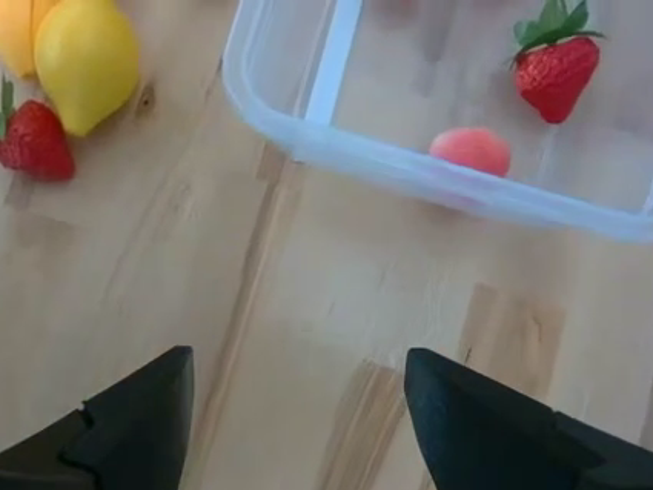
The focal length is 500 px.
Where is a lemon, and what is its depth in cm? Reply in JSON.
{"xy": [86, 48], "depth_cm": 20.4}
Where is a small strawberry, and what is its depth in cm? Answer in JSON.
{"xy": [25, 139], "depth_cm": 21.0}
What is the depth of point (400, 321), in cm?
22.4
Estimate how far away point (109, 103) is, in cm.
21.7
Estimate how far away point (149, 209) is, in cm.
23.0
